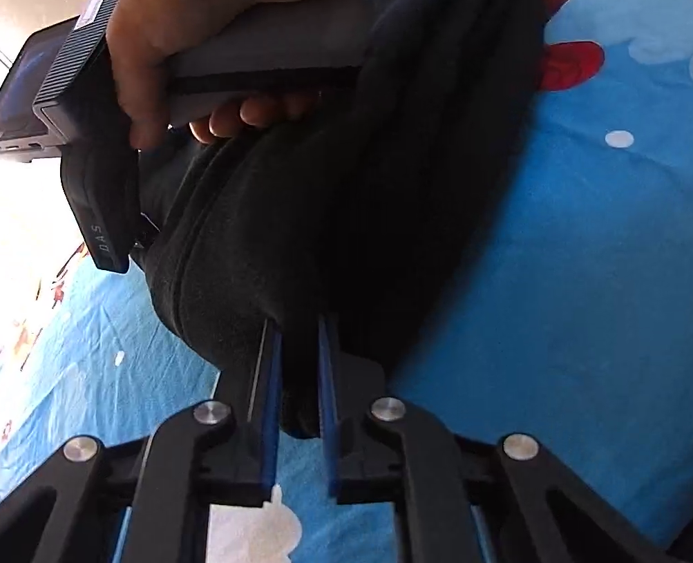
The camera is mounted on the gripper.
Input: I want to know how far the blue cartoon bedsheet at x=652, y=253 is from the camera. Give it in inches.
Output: 4.5in
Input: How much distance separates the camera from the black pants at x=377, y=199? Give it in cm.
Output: 13.3cm
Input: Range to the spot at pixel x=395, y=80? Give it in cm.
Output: 13.7cm
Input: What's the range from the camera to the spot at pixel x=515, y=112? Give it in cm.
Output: 15.9cm
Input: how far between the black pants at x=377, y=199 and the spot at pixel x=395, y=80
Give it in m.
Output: 0.044m
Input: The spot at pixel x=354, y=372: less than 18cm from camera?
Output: Yes
